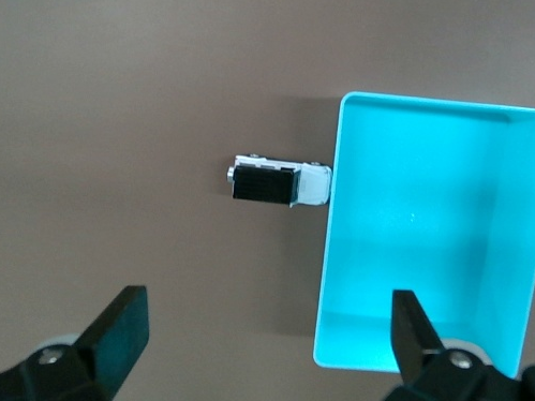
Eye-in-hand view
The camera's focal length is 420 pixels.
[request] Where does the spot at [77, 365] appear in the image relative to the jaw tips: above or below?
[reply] In the image, the spot at [77, 365] is below the jaw tips.
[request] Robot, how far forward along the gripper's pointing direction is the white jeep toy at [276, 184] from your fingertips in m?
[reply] The remaining forward travel before the fingers are even with the white jeep toy at [276, 184] is 0.34 metres.
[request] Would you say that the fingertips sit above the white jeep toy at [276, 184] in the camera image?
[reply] No.
